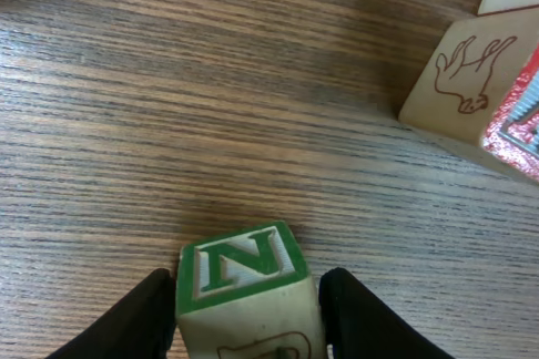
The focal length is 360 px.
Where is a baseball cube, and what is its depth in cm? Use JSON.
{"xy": [246, 291], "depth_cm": 7.4}
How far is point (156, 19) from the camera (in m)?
0.086
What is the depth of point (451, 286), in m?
0.118
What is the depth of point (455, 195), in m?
0.109
